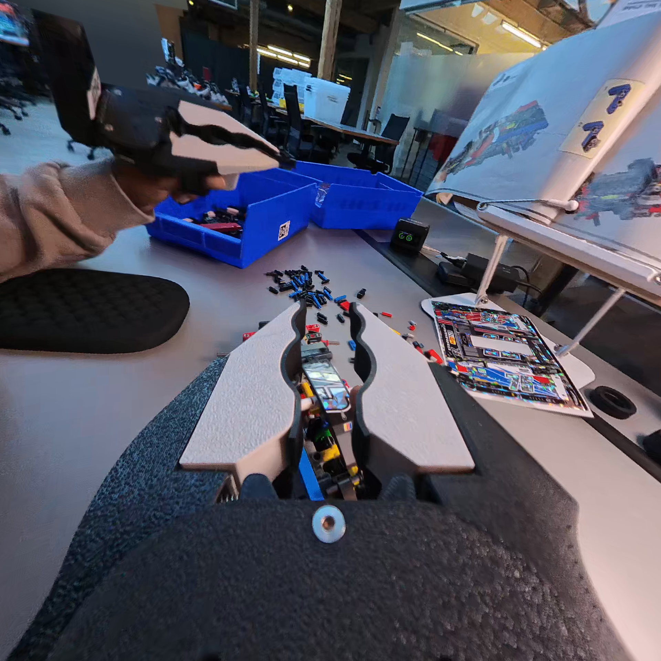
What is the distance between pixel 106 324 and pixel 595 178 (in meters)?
0.53

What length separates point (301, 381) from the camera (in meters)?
0.23

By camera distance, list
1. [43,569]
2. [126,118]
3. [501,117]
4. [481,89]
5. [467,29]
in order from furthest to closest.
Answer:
1. [467,29]
2. [481,89]
3. [501,117]
4. [126,118]
5. [43,569]

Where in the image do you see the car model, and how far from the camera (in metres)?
[325,386], 0.202 metres

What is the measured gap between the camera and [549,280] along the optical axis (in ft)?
7.19

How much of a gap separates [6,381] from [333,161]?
4.47 m

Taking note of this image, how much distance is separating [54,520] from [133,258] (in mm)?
352

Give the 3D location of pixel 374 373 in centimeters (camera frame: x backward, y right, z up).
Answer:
(-8.9, 1.4, -1.4)

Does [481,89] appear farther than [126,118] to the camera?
Yes

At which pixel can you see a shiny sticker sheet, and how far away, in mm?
(501, 357), 375 mm

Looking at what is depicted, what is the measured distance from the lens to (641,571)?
8.19 inches

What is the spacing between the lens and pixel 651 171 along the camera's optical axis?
0.26m

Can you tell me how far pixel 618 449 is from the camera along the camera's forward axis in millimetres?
299

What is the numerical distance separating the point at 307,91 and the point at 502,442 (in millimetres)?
4977

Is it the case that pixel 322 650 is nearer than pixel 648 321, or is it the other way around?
pixel 322 650

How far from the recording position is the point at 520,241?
34.6 centimetres

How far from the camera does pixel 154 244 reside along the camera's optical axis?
45.3cm

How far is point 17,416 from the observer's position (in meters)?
0.21

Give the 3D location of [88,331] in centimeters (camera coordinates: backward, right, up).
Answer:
(-26.6, -23.1, 0.0)
